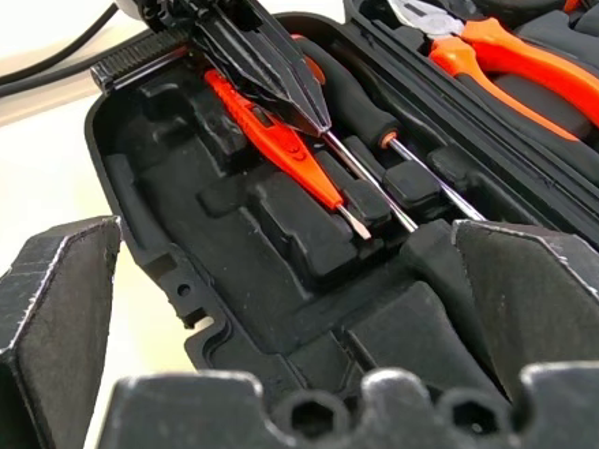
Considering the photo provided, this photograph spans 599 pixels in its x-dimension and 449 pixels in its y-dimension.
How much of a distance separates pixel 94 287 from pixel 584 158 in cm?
20.5

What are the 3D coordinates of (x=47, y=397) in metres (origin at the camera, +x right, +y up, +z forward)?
(-0.030, -0.021, 0.062)

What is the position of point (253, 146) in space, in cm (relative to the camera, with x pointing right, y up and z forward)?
(-2.1, 3.6, 24.9)

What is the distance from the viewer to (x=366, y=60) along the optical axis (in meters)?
0.267

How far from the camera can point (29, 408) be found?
0.059 metres

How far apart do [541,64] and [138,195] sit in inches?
7.51

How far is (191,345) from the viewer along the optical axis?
0.594 feet

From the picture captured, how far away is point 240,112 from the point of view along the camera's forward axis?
24.6 cm

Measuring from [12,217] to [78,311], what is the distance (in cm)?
20.4

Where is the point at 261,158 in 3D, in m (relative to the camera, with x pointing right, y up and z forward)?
(-0.018, 0.031, 0.254)

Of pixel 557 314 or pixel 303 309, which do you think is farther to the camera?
pixel 303 309

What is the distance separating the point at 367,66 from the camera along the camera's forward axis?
10.50 inches

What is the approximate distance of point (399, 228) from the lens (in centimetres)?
22.1

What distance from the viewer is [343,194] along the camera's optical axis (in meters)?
0.223

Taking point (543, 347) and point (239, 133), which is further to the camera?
point (239, 133)

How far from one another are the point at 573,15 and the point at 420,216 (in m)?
0.160

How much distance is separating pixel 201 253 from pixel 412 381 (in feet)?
0.600

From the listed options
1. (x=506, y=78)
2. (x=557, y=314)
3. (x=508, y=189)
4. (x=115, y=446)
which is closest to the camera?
(x=115, y=446)

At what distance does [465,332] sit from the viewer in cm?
19.0

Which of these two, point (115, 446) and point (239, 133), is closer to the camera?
point (115, 446)

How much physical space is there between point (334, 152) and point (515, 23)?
128 millimetres

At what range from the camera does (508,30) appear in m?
0.289

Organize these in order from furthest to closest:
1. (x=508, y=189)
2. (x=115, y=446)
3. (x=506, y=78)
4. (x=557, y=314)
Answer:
(x=506, y=78), (x=508, y=189), (x=557, y=314), (x=115, y=446)
